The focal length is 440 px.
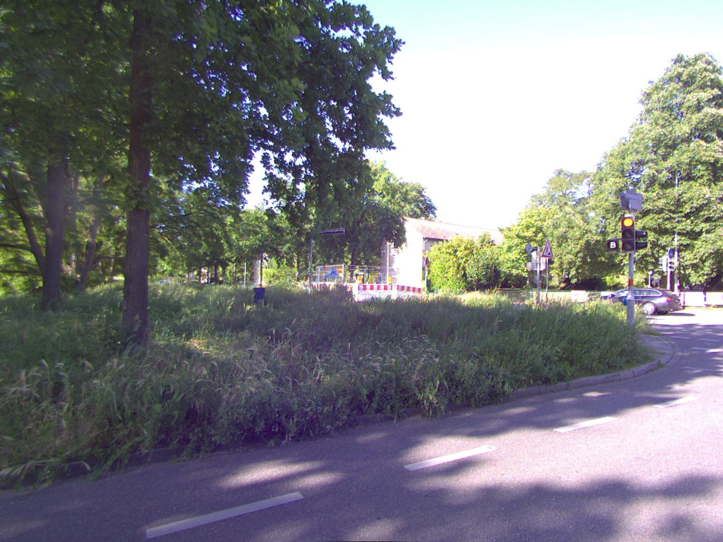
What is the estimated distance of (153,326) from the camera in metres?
7.04

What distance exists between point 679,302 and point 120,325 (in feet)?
86.6

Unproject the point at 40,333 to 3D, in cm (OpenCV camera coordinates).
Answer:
(-415, 77, 586)

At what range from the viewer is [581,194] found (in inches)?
2167

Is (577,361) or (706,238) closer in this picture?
(577,361)

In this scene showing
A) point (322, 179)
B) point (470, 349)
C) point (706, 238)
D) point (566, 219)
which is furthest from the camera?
point (566, 219)

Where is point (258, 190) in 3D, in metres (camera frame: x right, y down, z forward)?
(-1.80, -1.35, 7.86)

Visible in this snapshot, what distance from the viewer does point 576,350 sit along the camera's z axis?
287 inches

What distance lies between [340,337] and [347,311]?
0.99 metres

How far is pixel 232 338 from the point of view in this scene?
279 inches

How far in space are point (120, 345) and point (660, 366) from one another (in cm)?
884

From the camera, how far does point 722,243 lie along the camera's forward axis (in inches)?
996

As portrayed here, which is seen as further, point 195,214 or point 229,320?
point 195,214

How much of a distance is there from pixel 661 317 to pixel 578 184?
41570 millimetres

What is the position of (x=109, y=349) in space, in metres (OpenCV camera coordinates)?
(-3.03, 0.91, 5.44)

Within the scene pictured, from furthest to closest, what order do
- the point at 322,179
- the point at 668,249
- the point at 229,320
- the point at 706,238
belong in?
the point at 668,249 → the point at 706,238 → the point at 229,320 → the point at 322,179

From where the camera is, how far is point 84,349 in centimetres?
556

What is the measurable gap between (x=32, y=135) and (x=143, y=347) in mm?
5277

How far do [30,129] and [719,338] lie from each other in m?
16.0

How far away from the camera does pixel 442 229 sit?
6190cm

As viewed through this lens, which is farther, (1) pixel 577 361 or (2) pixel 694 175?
(2) pixel 694 175

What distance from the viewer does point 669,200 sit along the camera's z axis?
1099 inches

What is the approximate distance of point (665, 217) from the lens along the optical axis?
28.2m
